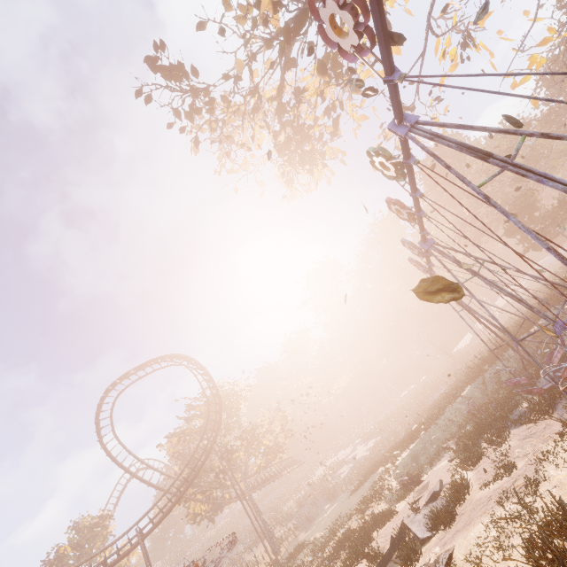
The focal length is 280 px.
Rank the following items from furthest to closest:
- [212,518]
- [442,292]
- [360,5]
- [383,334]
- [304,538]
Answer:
[383,334], [212,518], [304,538], [360,5], [442,292]

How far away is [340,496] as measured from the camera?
34438 mm

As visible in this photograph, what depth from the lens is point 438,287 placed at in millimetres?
2135

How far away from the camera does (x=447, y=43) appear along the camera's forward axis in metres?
17.3

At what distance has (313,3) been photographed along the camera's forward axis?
4277mm

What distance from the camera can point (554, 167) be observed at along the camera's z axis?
1634 inches

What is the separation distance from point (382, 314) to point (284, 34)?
58129 millimetres

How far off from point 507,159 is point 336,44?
327 cm

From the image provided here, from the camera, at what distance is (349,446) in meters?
55.4

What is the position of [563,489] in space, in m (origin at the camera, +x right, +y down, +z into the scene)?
(5.74, 4.23, 5.82)

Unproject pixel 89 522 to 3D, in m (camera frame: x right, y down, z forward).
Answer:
(-24.97, 30.79, 36.56)

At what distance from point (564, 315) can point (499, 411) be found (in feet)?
27.4

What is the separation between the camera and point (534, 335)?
1788 cm

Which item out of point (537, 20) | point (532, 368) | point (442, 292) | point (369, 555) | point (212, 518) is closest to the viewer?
point (442, 292)

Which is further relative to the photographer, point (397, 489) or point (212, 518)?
point (212, 518)

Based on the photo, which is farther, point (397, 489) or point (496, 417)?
point (397, 489)

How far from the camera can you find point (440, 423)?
18.7 m

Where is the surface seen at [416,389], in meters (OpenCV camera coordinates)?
(30.45, 24.18, 64.75)

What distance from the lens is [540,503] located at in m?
5.85

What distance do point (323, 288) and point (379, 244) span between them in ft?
61.0

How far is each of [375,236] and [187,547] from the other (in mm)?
87874

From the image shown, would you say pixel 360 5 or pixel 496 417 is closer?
pixel 360 5

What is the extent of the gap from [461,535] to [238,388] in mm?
38308
